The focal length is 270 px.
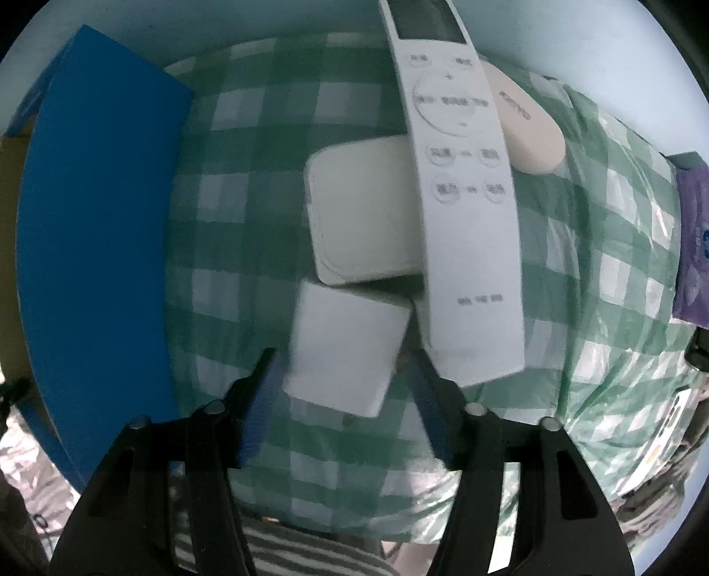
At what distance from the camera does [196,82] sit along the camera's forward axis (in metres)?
0.133

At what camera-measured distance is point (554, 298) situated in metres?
0.132

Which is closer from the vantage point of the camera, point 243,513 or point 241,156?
point 241,156

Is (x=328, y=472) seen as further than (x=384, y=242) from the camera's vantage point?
Yes

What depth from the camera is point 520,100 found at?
3.64 inches

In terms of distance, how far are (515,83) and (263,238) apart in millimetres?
166

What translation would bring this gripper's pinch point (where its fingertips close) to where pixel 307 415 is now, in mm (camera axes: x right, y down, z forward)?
(-25, 45, 36)

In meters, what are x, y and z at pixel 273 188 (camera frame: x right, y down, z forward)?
(-0.039, -0.057, 0.142)

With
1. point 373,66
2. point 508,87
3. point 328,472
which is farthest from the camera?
point 328,472

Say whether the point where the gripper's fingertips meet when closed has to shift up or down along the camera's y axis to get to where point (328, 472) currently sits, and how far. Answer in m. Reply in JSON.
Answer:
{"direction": "down", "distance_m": 0.098}

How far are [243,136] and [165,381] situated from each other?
7.02 inches

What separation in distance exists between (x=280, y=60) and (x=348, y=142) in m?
0.081

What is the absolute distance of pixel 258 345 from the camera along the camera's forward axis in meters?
0.160

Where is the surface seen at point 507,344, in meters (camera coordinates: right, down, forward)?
(0.071, 0.024, 0.103)

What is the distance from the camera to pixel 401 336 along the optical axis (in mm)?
115

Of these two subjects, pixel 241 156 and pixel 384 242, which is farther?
pixel 241 156

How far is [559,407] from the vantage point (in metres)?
0.141

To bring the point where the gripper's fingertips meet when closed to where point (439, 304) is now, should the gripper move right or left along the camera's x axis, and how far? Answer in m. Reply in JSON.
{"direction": "right", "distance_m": 0.035}

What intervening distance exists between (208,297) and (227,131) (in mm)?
105

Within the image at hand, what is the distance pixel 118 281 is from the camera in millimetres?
119

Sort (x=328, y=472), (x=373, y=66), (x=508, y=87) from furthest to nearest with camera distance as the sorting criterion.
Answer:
1. (x=328, y=472)
2. (x=373, y=66)
3. (x=508, y=87)

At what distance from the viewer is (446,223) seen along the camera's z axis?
0.095 meters

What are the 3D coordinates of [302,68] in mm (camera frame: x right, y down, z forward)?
(-26, -137, 127)

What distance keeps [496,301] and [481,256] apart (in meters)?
0.020

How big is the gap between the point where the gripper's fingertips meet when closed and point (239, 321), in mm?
73

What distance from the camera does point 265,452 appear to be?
175 millimetres

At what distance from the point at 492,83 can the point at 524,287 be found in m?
0.114
